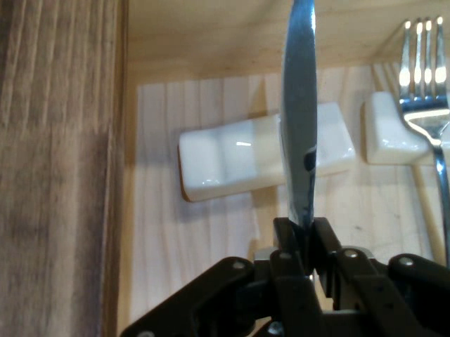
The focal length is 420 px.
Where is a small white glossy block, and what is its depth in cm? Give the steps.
Position in the image: (392, 144)
Edges: (397, 105), (399, 164)
Span in pixels = sqrt((399 - 397)^2 + (164 - 105)^2) = 59 px
Actual span: about 3.5 cm
Depth = focal length * actual span / span in pixels = 420 * 3.5 / 59 = 24.9 cm
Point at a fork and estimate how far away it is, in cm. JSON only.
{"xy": [424, 105], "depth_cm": 25.0}
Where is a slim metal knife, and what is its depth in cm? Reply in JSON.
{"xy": [299, 95], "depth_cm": 14.9}
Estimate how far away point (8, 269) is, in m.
0.158
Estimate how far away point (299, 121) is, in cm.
15.3
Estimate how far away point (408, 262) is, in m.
0.134
